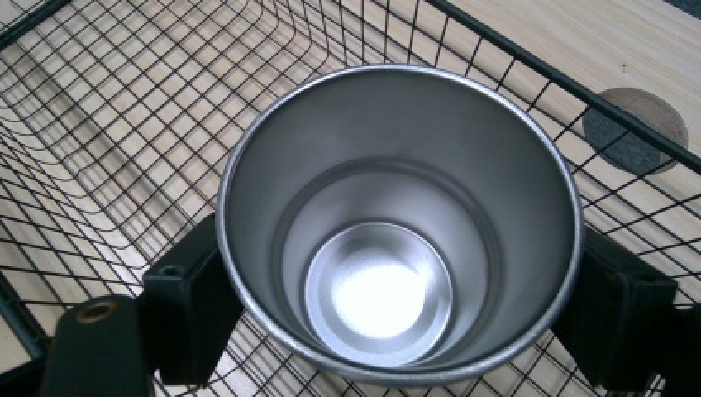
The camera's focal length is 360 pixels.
The spot at pixel 452,328 or the spot at pixel 680,68, which one's closer?
[1] the spot at pixel 680,68 [2] the spot at pixel 452,328
=> 2
Looking at this photo, what's the depth of the spot at pixel 619,22?
[1] 1.094 m [2] 0.355 m [3] 0.623 m [4] 0.202 m
=> 4
Distance of the spot at pixel 453,96 from the lens?
[1] 0.156 m [2] 0.081 m
=> 2
From the camera, how far is the spot at pixel 495,293?
[1] 0.091 m [2] 0.048 m
=> 1
How far back from the lens is the spot at pixel 632,338?
[1] 0.090 m [2] 0.061 m [3] 0.133 m [4] 0.042 m
=> 2
Find the depth of the spot at pixel 443,205.
[1] 0.183 m [2] 0.105 m
=> 2
